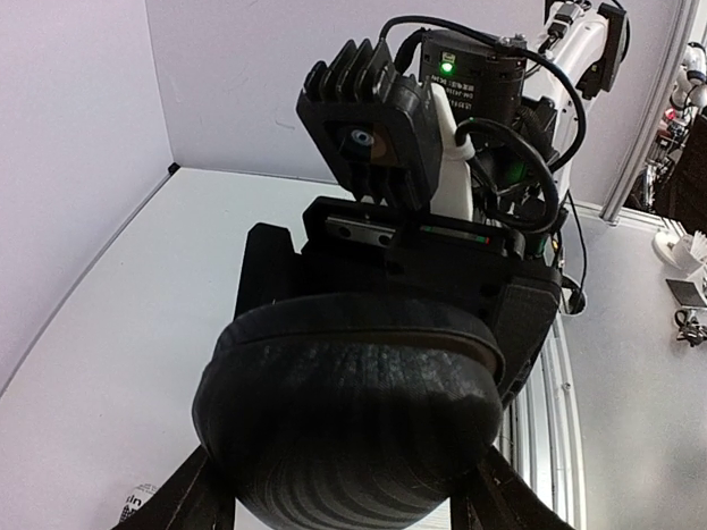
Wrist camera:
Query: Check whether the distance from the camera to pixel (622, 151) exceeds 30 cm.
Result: yes
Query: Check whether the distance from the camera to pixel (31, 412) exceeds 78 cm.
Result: no
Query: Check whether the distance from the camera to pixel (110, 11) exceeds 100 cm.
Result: no
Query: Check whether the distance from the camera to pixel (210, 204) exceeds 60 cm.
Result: yes
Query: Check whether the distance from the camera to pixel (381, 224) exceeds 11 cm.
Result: yes
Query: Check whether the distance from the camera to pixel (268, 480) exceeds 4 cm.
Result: yes
